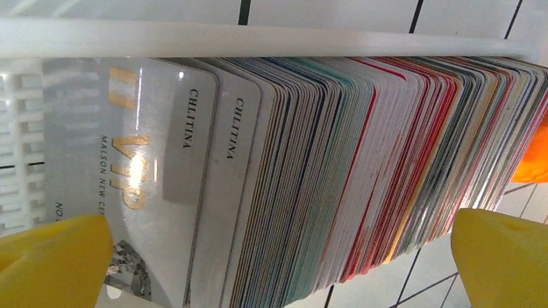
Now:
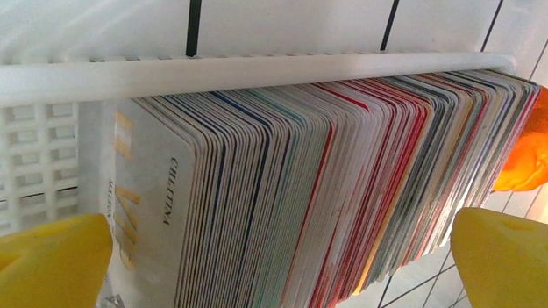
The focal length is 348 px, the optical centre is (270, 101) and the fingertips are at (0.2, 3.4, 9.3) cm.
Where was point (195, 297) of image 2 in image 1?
[253, 239]
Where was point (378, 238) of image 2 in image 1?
[409, 206]
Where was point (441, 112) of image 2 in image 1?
[469, 89]
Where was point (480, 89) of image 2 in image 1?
[504, 71]
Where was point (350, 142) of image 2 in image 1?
[389, 107]
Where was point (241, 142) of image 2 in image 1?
[303, 95]
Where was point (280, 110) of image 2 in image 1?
[330, 75]
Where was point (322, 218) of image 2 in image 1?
[362, 179]
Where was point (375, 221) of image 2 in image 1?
[407, 189]
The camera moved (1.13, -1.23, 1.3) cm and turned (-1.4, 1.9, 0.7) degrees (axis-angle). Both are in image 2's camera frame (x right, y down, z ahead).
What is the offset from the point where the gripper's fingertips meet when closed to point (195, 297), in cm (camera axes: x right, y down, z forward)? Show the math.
Match in image 1: (253, 239)
Lens distortion: small
Corrected for the turn = (253, 239) rotated by (1.4, -1.9, -0.7) degrees = (243, 230)
Shift in y = 230 - 297 = -67 px
Pixels from centre = 230 - 101 = 129 px
Depth = (focal length · move down - pixels from centre · move ahead) / shift = (348 · (-1.23) - 129 · 1.3) / (-67) = (-428.04 - 167.7) / (-67) = -595.74 / (-67) = 8.9 cm
Right of the camera = (x - centre x) · depth / focal length = (195 - 270) · 8.9 / 348 = -1.9 cm
Down from the camera = (y - centre y) · depth / focal length = (297 - 101) · 8.9 / 348 = 5.0 cm
Offset = (right, down, depth) - fingertips = (-1.9, 5.0, 8.9) - (0.2, 3.4, 9.3) = (-2.1, 1.6, -0.4) cm
Between the fingers? maybe
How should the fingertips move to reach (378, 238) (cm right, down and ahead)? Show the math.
Match in image 1: (409, 206)
Lens distortion: small
Corrected for the turn = (409, 206) rotated by (1.4, -1.9, -0.7) degrees = (396, 194)
Shift in y = 194 - 238 = -44 px
Pixels from centre = 194 - 101 = 93 px
Depth = (focal length · move down - pixels from centre · move ahead) / shift = (348 · (-1.23) - 93 · 1.3) / (-44) = (-428.04 - 120.9) / (-44) = -548.94 / (-44) = 12.5 cm
Right of the camera = (x - centre x) · depth / focal length = (378 - 270) · 12.5 / 348 = 3.9 cm
Down from the camera = (y - centre y) · depth / focal length = (238 - 101) · 12.5 / 348 = 4.9 cm
Offset = (right, down, depth) - fingertips = (3.9, 4.9, 12.5) - (0.2, 3.4, 9.3) = (3.7, 1.5, 3.2) cm
Between the fingers? no
